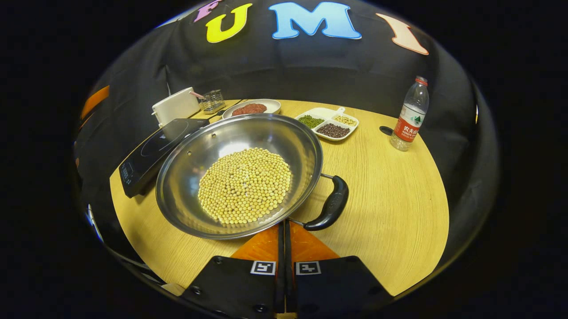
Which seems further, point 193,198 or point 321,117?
point 321,117

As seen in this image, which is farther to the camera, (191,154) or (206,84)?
(206,84)

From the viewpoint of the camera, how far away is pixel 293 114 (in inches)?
18.34

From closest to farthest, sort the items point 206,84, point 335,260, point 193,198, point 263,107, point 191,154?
point 335,260, point 193,198, point 191,154, point 263,107, point 206,84

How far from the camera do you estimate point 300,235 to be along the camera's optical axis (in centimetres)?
11.2

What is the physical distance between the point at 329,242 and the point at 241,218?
0.416ft

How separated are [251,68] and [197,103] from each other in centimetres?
33.3

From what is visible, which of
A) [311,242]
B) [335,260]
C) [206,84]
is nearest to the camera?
[335,260]

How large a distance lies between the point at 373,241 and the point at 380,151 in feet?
0.77

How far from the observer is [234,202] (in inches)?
7.86

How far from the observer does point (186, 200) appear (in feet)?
0.60

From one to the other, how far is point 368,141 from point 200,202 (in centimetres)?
39.6

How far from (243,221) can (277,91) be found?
61.5 centimetres

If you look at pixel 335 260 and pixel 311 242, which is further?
pixel 311 242

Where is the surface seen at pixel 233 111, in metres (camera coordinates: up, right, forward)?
(0.218, -0.195, 0.476)

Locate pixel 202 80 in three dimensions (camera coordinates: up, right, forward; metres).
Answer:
(0.565, -0.499, 0.605)

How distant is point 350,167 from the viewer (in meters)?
0.26

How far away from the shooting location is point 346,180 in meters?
0.24

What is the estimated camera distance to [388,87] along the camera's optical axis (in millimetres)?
362

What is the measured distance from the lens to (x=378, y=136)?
0.33 meters

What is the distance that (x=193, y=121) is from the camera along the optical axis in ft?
1.22

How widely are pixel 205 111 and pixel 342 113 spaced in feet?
1.85

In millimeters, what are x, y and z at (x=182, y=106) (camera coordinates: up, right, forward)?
(299, -476, 482)
